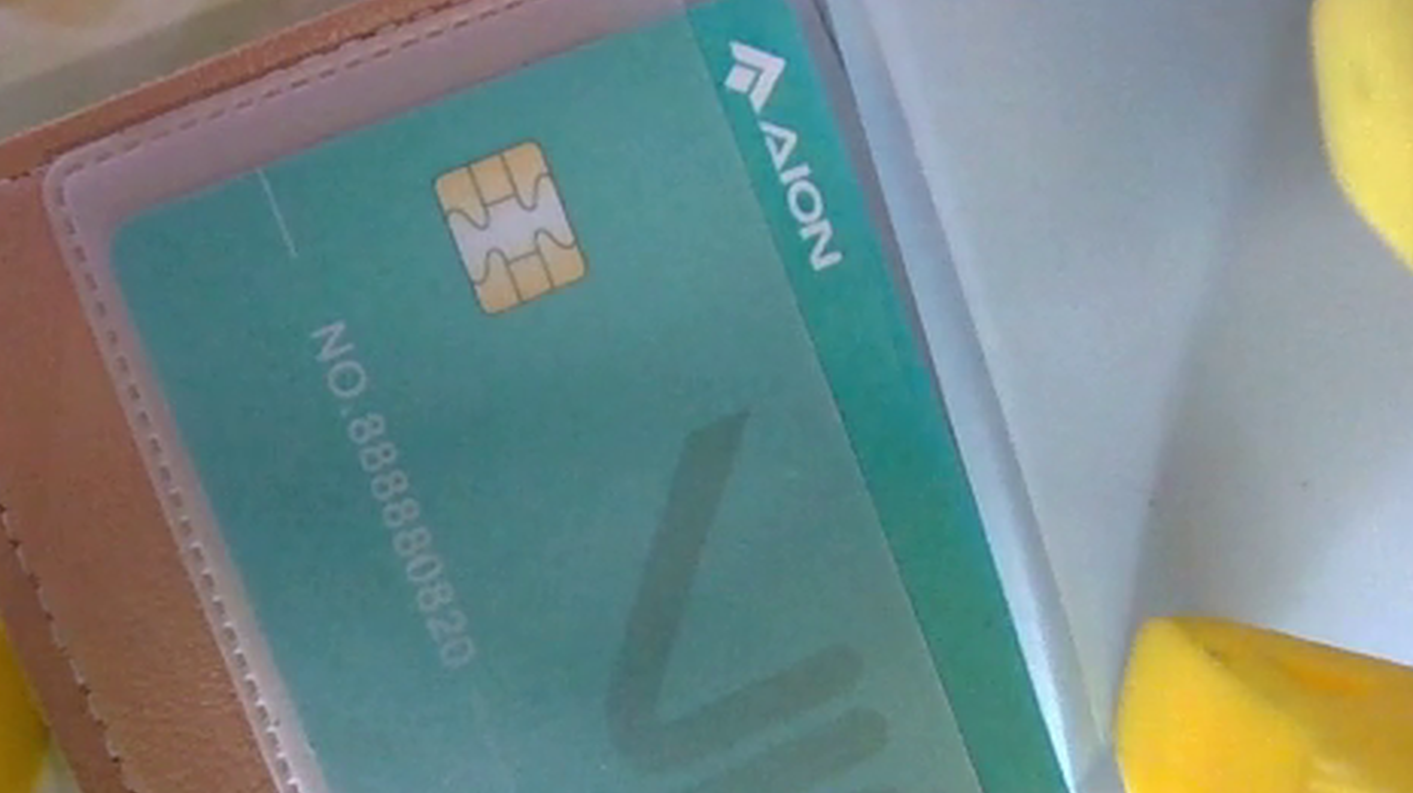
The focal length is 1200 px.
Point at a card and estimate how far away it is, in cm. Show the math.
Pixel: (536, 387)
Endpoints: (262, 707), (955, 461)
Size in pixels = √((955 - 262)² + (707 - 461)²) = 735 px
Actual size ≈ 5.7 cm
Depth = focal length · actual size / size in pixels = 1200 · 5.7 / 735 = 9.3 cm
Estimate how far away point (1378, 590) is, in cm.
9.9
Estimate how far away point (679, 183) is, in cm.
9.2
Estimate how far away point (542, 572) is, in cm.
9.1
